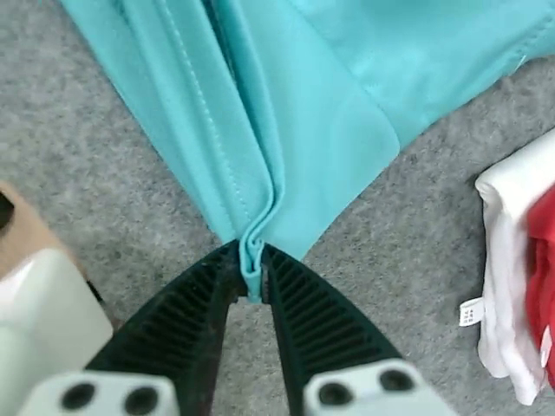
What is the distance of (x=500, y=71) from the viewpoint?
0.167 meters

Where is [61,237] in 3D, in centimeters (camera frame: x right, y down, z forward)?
(-8.1, 1.3, 15.1)

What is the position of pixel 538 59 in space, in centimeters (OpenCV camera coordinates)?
(12.1, -6.5, 17.9)

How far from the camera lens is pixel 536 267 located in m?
0.188

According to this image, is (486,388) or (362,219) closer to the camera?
(362,219)

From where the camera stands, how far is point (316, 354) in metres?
0.086

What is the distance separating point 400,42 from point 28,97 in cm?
13.6

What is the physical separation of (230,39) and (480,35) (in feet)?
0.334

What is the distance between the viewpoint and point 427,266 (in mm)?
209

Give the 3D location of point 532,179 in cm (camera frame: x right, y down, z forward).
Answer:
(11.1, -1.0, 16.9)

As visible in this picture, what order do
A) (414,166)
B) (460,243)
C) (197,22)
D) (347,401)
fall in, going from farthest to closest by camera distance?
(460,243) → (414,166) → (197,22) → (347,401)

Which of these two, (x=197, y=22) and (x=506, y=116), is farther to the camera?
(x=506, y=116)

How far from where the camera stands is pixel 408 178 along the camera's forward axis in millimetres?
185

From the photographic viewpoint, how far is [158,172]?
15.2 cm

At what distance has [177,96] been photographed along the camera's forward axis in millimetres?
133

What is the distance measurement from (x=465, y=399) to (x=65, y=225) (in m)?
0.266

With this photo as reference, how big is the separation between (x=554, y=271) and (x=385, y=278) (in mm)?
72

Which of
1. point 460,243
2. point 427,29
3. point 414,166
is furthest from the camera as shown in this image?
point 460,243

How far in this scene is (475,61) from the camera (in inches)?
6.35

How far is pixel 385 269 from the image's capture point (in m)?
0.202

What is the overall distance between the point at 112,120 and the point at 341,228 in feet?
0.354

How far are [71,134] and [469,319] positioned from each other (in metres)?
0.212

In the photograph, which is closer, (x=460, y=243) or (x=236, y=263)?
(x=236, y=263)
